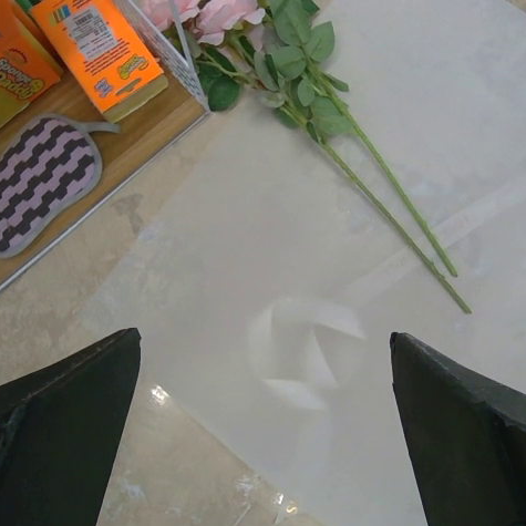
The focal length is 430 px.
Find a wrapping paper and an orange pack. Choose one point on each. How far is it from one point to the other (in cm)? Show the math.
Wrapping paper: pixel (266, 288), depth ≈ 43.6 cm
Orange pack: pixel (92, 35), depth ≈ 40.2 cm
Difference across the image ≈ 28.9 cm
Depth difference = 43.6 - 40.2 = 3.4 cm
Total distance = √(difference across the image² + depth difference²) = √(28.9² + 3.4²) = 29.1 cm
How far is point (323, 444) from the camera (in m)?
0.417
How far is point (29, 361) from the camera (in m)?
0.424
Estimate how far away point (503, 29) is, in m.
0.477
